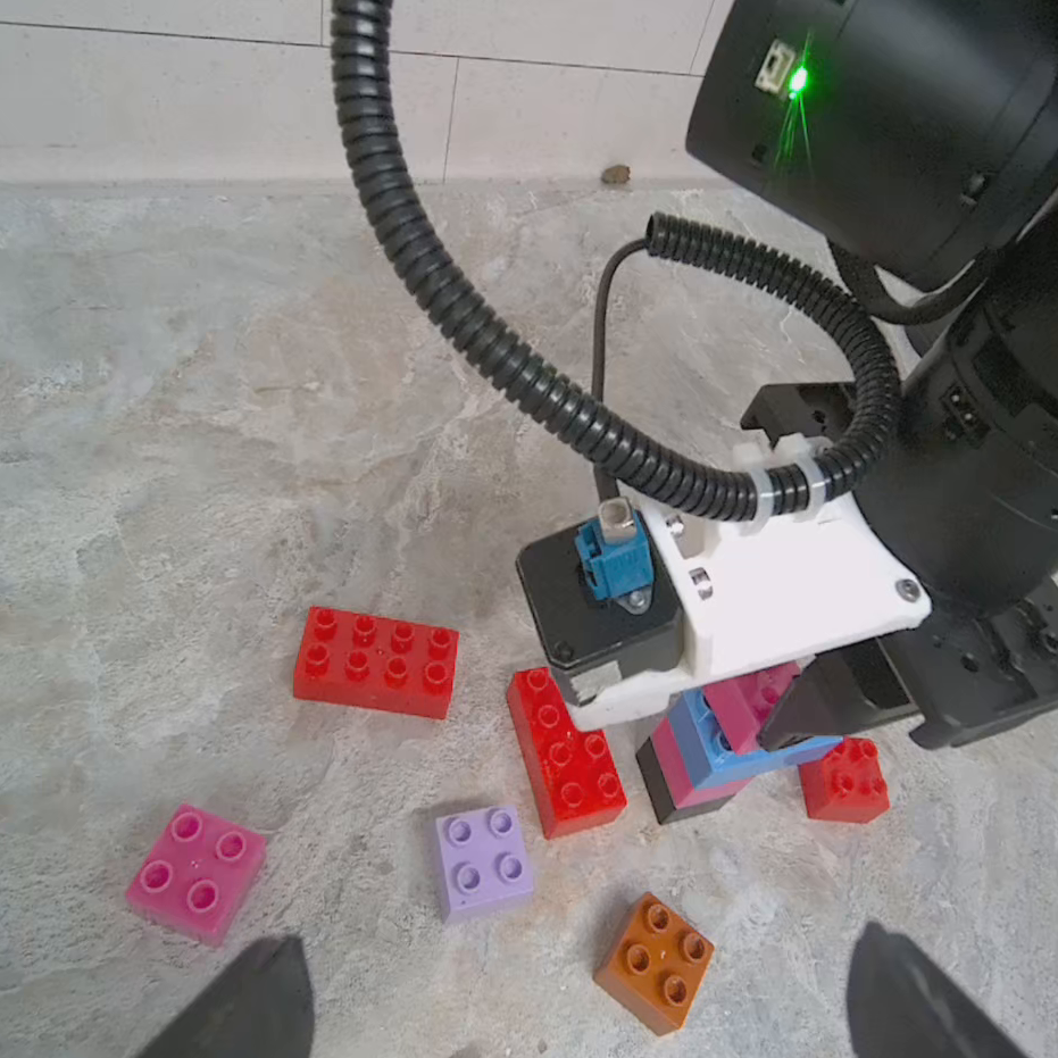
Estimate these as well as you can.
the orange-brown brick at (x=649, y=975)_width (cm)	3.2
the pink brick at (x=201, y=867) camera range (cm)	24.9
Distance (the pink brick at (x=201, y=867), the orange-brown brick at (x=649, y=975)) (cm)	15.6
width (the pink brick at (x=201, y=867)) (cm)	3.4
